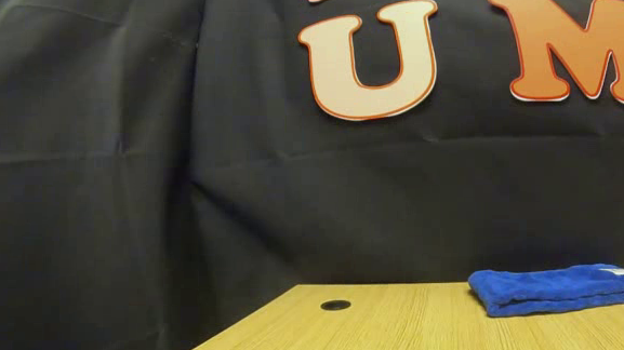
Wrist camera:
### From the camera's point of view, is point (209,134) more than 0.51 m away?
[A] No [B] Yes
[B] Yes

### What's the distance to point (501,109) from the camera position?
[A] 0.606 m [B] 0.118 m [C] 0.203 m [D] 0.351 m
[A] 0.606 m

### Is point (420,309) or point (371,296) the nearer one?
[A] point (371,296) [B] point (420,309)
[B] point (420,309)

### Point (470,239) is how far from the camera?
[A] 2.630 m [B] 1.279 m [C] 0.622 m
[C] 0.622 m

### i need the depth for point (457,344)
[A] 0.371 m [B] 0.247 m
[A] 0.371 m

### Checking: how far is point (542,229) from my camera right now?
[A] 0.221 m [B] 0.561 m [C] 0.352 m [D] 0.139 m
[B] 0.561 m

